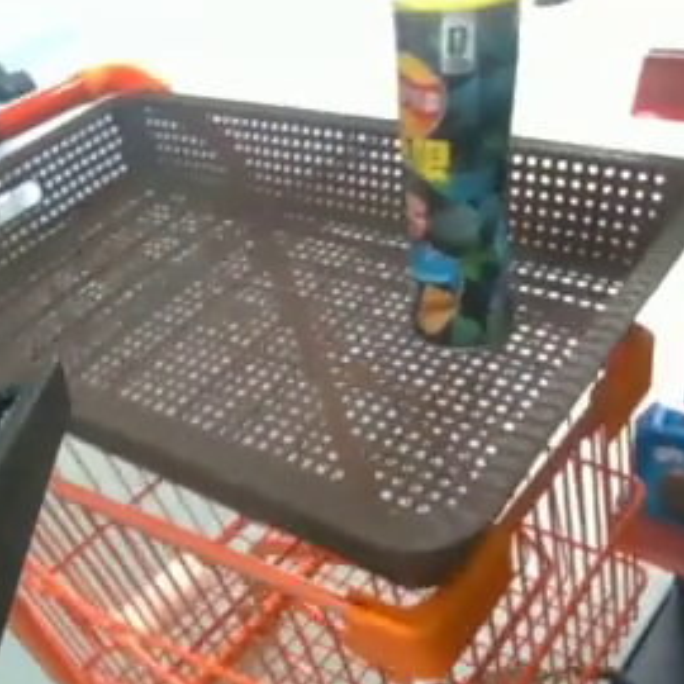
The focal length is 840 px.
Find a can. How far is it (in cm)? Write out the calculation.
Position in the image: (457, 165)
Edge pixels: (406, 168), (507, 168)
Apparent size = 507 − 406 = 101 px
True size ≈ 5.4 cm
Depth = focal length × true size ÷ apparent size = 840 × 5.4 ÷ 101 = 44.9 cm
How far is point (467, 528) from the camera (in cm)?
35.1
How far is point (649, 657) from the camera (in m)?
1.10
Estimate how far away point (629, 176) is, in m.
0.52
